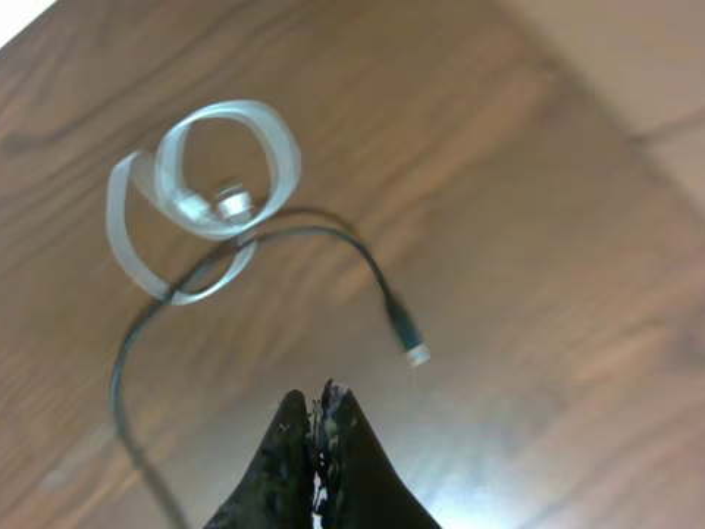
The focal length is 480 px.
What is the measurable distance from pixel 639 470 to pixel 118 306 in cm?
43.6

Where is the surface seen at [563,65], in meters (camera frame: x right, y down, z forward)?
(0.172, -0.164, 0.407)

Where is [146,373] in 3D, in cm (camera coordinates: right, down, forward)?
(-16.8, 8.9, 37.2)

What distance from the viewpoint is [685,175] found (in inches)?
15.84

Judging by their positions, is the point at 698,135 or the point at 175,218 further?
the point at 698,135

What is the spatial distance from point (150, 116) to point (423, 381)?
31.2cm

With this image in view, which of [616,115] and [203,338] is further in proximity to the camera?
[616,115]

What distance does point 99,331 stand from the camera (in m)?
0.372

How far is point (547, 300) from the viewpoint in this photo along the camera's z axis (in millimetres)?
397

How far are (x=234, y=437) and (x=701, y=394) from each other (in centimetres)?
37.2

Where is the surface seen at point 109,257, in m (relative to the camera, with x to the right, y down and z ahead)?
(-0.200, -0.005, 0.375)

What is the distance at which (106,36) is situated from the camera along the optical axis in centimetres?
38.4

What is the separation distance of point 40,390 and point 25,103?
24.1cm

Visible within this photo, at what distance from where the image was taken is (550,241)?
399 mm

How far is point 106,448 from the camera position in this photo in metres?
0.367

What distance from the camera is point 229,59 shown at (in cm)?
39.0

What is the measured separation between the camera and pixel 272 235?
38.5cm

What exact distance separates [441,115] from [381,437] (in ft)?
0.869

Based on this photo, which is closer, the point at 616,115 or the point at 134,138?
the point at 134,138

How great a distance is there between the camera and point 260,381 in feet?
1.241

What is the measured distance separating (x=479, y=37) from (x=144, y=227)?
31.9 centimetres
